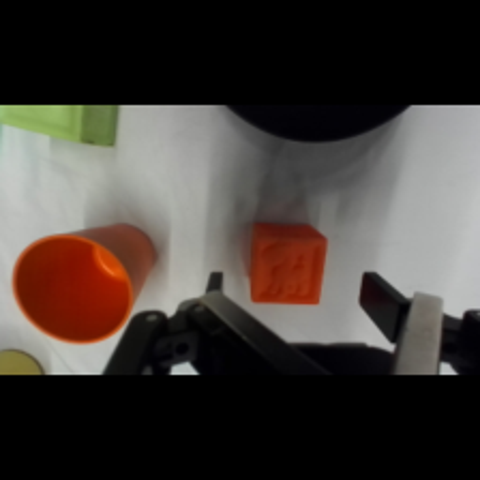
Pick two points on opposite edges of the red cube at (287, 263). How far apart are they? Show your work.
Actual size: about 5.5 cm
Edges: (249, 263), (324, 263)
Size in the image = 324 - 249 = 75 px
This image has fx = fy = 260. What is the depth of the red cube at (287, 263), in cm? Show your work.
Depth = focal length * actual size / size in the image = 260 * 5.5 / 75 = 19.1 cm
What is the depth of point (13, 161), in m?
0.222
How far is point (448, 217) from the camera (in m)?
0.235
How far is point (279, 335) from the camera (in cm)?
26.4
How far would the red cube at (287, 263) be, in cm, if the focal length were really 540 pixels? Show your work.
Depth = focal length * actual size / size in the image = 540 * 5.5 / 75 = 39.6 cm
